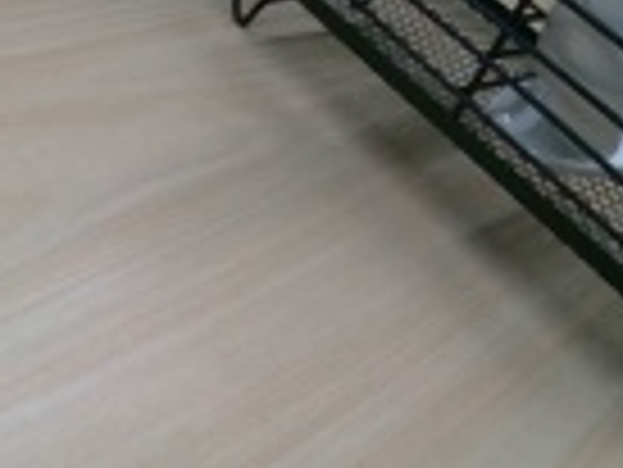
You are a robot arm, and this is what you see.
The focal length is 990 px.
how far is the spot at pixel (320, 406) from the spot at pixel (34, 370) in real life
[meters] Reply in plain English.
A straight line from the spot at pixel (34, 370) to the spot at pixel (320, 406) would be 0.066 m long.
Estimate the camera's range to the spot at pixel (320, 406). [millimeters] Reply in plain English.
Seen from the camera, the spot at pixel (320, 406) lies at a depth of 228 mm.
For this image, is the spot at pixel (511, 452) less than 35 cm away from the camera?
Yes
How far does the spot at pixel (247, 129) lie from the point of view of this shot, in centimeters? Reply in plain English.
Relative to the camera, the spot at pixel (247, 129) sits at a depth of 30.0 cm.
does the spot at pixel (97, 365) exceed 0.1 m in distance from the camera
Yes
